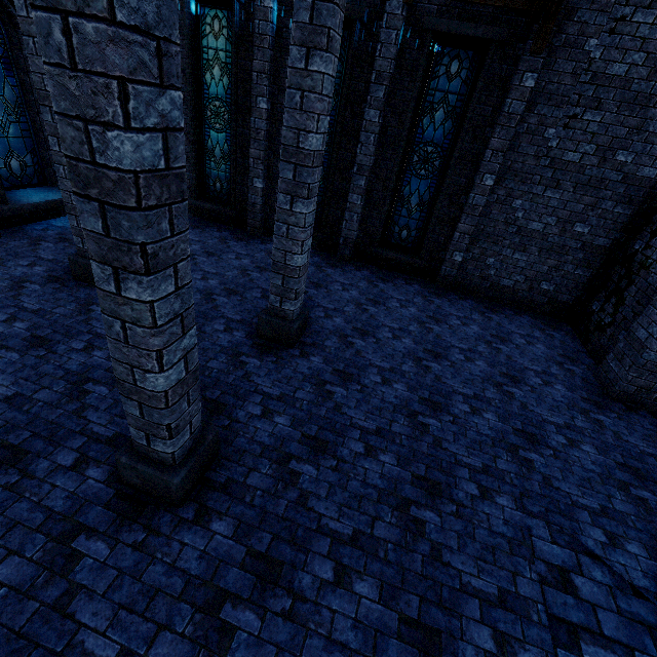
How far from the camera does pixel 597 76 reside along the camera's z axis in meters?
6.57

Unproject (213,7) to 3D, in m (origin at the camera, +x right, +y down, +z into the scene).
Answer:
(-2.88, -8.00, 8.20)

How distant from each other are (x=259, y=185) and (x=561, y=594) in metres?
10.2

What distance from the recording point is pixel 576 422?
5.57 m

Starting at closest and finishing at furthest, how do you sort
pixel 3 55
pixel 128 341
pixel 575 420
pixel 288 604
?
pixel 128 341
pixel 288 604
pixel 575 420
pixel 3 55

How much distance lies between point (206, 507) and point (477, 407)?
4.31 meters

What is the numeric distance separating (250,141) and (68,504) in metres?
8.98

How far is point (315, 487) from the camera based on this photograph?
150 inches

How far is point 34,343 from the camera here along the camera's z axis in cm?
495

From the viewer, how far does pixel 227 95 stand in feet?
29.8

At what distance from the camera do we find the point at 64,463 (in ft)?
11.7

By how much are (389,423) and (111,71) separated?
4.61 meters

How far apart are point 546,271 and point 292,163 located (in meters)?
7.45

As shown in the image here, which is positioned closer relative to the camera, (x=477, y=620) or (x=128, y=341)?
(x=128, y=341)

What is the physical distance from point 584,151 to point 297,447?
859cm

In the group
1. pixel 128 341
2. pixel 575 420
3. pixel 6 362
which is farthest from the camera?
pixel 575 420

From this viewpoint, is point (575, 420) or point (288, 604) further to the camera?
point (575, 420)

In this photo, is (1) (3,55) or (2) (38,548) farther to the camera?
(1) (3,55)

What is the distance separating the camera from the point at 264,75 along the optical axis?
815cm

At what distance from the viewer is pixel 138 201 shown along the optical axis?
1.87m

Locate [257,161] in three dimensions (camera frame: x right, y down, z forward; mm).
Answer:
(-2002, -4681, 9219)

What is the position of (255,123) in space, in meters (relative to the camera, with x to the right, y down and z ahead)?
(-1.96, -5.46, 8.75)

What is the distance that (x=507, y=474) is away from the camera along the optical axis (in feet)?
14.5
